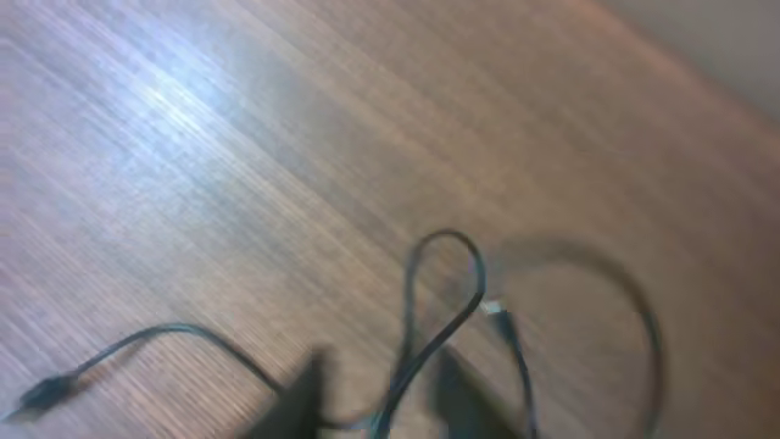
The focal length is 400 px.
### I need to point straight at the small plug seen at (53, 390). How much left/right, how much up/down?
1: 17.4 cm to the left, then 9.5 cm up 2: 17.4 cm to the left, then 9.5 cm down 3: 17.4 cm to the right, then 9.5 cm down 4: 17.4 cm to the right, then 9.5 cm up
2

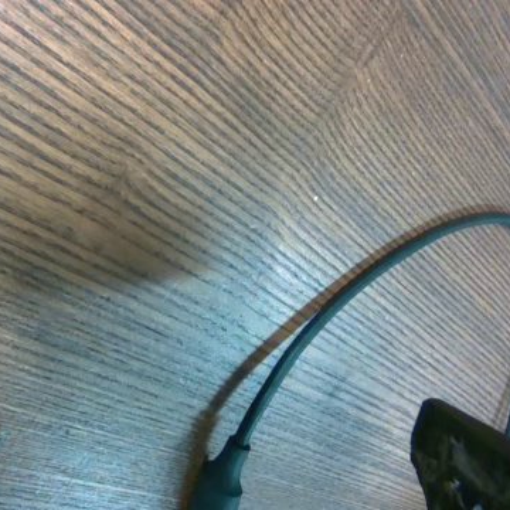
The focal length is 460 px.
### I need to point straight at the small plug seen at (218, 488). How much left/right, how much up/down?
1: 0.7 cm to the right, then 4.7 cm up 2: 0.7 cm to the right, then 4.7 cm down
2

